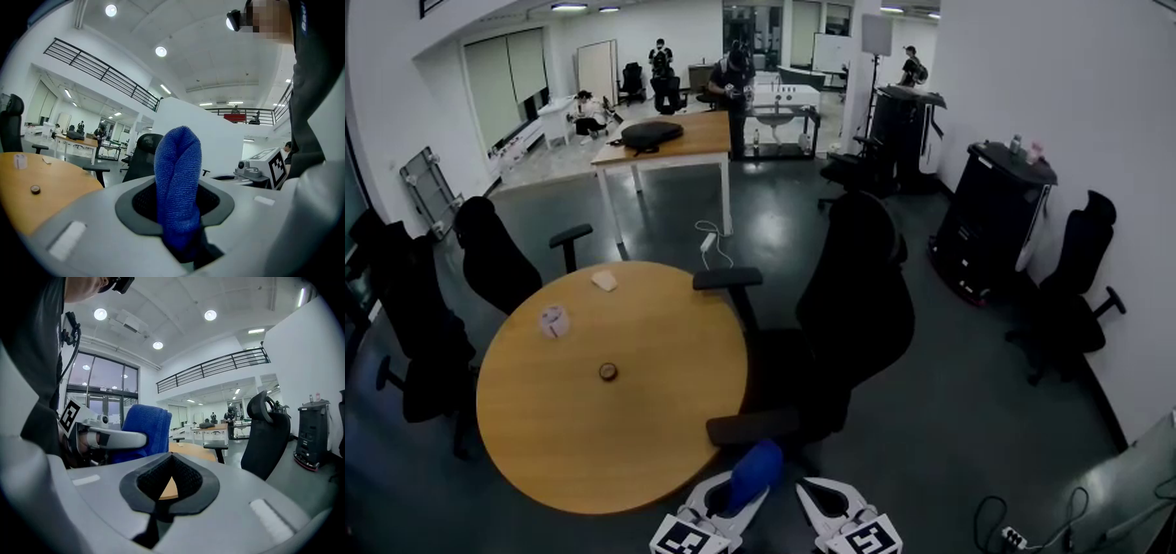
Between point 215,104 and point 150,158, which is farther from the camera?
point 215,104

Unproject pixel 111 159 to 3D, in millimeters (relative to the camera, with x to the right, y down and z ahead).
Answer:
(-2624, 978, 2858)

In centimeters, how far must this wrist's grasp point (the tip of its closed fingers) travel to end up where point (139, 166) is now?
69.8

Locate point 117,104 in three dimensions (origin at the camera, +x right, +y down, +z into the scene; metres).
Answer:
(-2.462, -1.420, 3.026)

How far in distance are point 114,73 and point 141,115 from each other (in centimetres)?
228.2

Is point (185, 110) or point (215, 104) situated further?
point (215, 104)

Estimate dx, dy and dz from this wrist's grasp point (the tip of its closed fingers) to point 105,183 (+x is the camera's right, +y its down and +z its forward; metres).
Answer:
(-1.512, 0.990, 1.232)

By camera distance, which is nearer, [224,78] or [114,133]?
[224,78]

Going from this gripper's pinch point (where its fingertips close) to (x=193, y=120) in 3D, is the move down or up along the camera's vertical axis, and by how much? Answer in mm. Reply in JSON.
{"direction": "up", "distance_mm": 659}

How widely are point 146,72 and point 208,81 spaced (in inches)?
165.82

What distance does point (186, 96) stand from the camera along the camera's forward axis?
22.312 feet

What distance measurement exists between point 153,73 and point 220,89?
4.838 meters

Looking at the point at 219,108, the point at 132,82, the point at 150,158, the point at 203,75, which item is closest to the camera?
the point at 150,158

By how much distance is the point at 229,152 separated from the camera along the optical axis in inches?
81.51

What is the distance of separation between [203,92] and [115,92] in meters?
6.239

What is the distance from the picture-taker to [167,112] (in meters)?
3.877

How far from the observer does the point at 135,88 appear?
338.4 centimetres

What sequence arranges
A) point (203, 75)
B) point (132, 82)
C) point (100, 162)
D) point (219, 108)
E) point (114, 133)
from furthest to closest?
point (114, 133), point (203, 75), point (219, 108), point (132, 82), point (100, 162)

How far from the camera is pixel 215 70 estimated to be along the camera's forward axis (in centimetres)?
393.1

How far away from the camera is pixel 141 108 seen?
3.738 meters

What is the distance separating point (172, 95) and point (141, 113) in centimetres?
365.0

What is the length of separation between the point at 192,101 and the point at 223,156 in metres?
6.930

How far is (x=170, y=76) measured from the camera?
489.6 cm

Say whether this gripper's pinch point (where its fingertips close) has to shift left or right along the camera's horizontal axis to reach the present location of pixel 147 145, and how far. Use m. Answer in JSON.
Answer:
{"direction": "left", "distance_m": 0.244}

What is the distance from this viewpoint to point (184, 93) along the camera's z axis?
21.391 ft

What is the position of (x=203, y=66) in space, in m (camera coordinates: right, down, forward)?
(1.840, -4.332, 3.988)

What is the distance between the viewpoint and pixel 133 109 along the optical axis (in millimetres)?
3417
